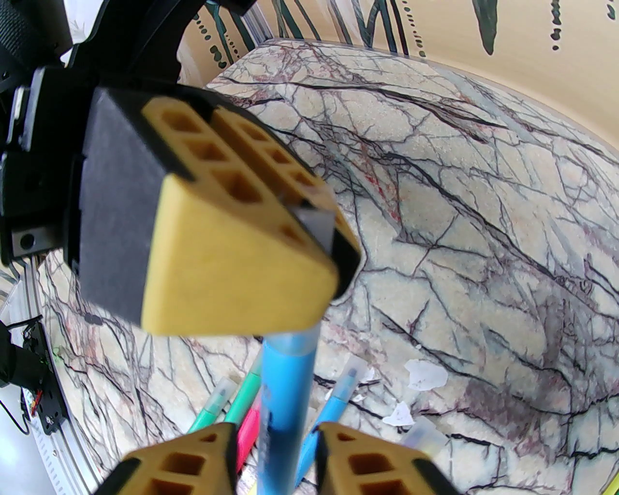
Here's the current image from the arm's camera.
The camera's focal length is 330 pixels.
Which vertical direction in the image should the gripper move in to line up with the green pen @ (x=207, y=416)?
down
Keeping the gripper still, would the green pen @ (x=207, y=416) need to go left to be in line with it? Return a boolean.
false
Should the gripper translate right or left in the image frame to decrease separation from the blue pen @ (x=355, y=368)?
right
